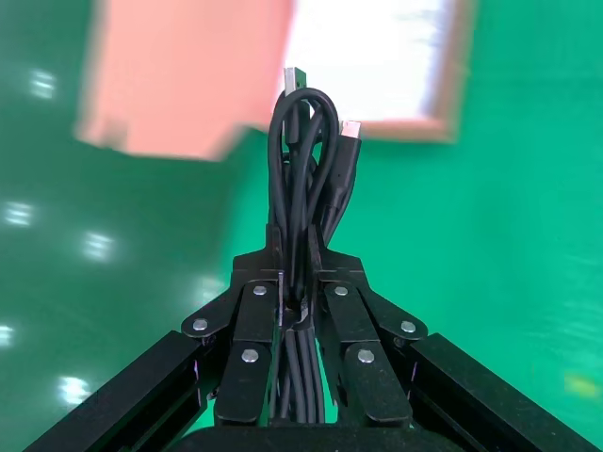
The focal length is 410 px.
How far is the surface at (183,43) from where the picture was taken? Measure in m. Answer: 0.400m.
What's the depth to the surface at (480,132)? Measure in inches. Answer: 13.3in.
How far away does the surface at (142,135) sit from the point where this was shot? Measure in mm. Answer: 432mm.
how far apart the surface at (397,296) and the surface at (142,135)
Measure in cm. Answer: 30.8cm.
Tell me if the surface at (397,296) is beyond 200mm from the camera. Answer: Yes.
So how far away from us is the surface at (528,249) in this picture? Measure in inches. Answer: 12.7in.
